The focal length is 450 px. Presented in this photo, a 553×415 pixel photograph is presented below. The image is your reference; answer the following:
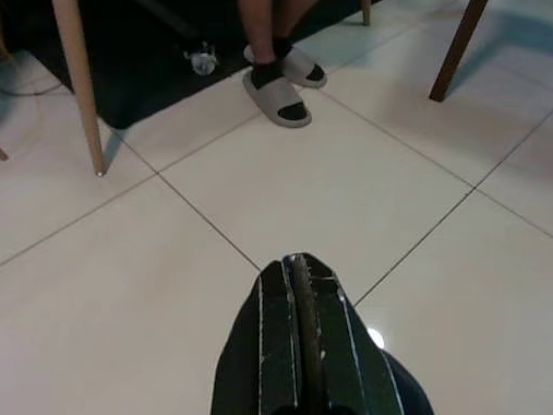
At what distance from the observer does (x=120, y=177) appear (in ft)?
3.51

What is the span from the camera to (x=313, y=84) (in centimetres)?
132.6

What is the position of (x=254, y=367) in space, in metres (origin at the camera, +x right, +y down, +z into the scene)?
(-0.004, 0.026, 0.072)

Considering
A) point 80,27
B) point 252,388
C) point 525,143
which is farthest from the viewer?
point 525,143

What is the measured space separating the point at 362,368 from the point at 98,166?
3.543ft

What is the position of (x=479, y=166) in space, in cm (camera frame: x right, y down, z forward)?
(52.3, -10.6, 116.8)

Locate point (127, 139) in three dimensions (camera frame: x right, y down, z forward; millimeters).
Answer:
(-391, -178, 1157)

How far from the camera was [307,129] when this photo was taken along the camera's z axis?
1219 mm

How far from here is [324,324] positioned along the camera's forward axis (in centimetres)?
7.8

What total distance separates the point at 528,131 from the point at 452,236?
1.564 feet

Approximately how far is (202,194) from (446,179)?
1.997ft

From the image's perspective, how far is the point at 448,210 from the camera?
3.517 ft

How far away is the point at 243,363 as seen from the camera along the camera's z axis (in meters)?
0.07

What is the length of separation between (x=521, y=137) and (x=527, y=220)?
0.982 feet

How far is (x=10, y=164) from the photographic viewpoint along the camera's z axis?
3.527 ft

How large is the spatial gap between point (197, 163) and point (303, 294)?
1.06 m

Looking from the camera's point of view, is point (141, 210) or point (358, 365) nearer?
point (358, 365)

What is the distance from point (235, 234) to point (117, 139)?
43.0 cm

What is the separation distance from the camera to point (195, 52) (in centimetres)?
124.4

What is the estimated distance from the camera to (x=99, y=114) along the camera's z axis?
1177 millimetres

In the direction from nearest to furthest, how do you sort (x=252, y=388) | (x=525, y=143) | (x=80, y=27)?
(x=252, y=388)
(x=80, y=27)
(x=525, y=143)

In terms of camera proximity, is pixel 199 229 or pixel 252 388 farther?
pixel 199 229
